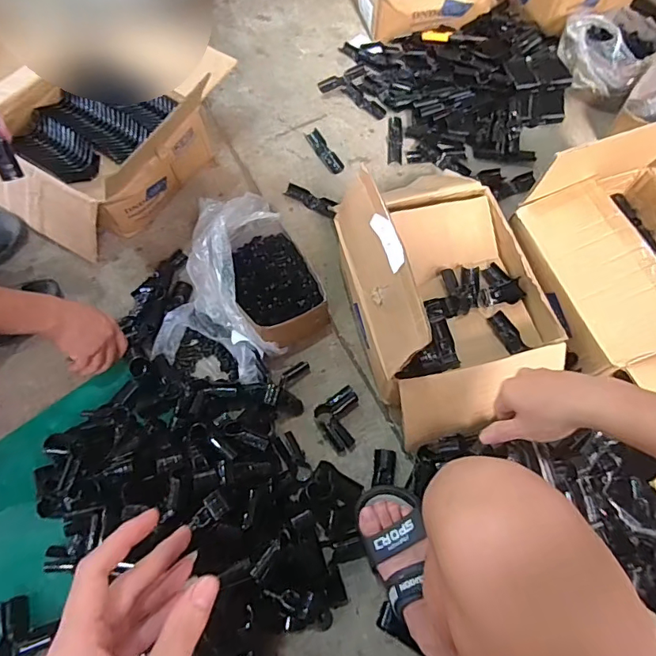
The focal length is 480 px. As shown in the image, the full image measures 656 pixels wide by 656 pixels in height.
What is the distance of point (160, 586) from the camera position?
1.097ft

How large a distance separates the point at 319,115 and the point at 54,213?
0.60 meters

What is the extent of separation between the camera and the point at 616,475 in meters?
0.71

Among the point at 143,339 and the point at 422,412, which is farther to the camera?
the point at 143,339

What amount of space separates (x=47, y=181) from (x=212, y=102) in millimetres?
429

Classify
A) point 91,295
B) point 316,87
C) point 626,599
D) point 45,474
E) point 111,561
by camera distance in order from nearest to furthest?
point 111,561 → point 626,599 → point 45,474 → point 91,295 → point 316,87

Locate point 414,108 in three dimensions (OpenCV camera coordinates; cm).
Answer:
(18.6, -47.7, 101.6)

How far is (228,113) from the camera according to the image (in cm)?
109.0

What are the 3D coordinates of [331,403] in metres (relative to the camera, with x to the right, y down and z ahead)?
(0.005, 0.125, 0.814)

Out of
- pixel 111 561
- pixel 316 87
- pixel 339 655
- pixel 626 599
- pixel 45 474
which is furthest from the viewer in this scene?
pixel 316 87

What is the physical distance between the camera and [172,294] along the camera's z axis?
0.89 metres

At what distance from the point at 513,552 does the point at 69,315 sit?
682 millimetres

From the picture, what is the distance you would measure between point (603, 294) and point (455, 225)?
0.845 feet

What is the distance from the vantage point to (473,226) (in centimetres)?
84.2

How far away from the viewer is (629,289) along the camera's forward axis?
72.8cm

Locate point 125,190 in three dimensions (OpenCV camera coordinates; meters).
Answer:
(-0.365, -0.250, 0.850)

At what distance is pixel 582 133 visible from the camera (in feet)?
3.46

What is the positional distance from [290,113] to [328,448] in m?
0.76

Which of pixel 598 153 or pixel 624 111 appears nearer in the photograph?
pixel 598 153

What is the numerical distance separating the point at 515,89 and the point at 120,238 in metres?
0.90

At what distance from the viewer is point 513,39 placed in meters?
1.10

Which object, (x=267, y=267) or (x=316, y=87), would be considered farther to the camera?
(x=316, y=87)

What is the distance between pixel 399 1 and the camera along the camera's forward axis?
106.4 centimetres
